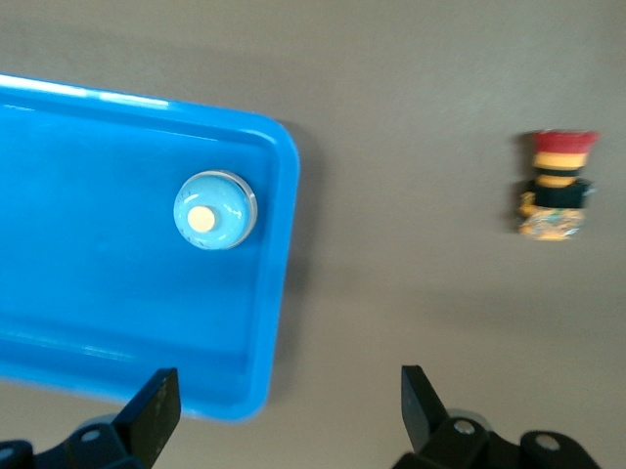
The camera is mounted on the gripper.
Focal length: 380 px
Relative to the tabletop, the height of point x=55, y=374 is 22 millimeters.
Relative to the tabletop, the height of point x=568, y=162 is 29 millimeters.
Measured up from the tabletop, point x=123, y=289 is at 0 millimeters.
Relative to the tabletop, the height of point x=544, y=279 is 0 millimeters.
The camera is 304 millimeters above the tabletop.
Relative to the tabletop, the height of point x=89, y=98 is 33 millimeters.
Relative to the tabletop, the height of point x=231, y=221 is 36 millimeters.
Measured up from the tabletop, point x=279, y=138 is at 32 millimeters.
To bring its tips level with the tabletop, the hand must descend 162 millimeters.
